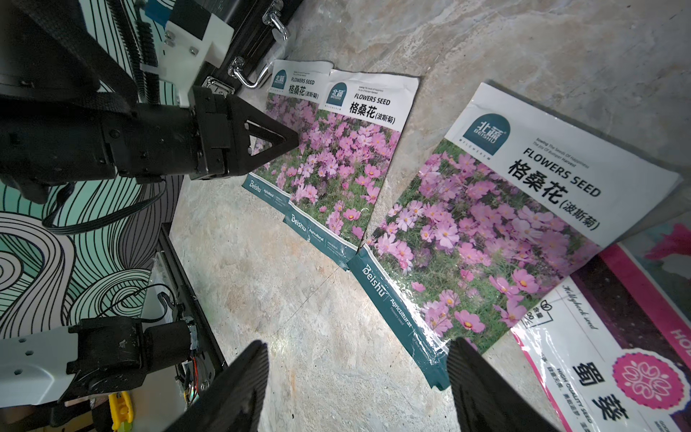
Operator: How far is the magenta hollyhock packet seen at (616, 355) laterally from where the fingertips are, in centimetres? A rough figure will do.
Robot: Should be 13 centimetres right.
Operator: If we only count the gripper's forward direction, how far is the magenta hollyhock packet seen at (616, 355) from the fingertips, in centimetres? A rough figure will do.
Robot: About 2 centimetres.
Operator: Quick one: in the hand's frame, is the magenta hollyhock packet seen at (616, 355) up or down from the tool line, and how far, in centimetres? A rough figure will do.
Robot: It's 3 centimetres down in the gripper's frame.
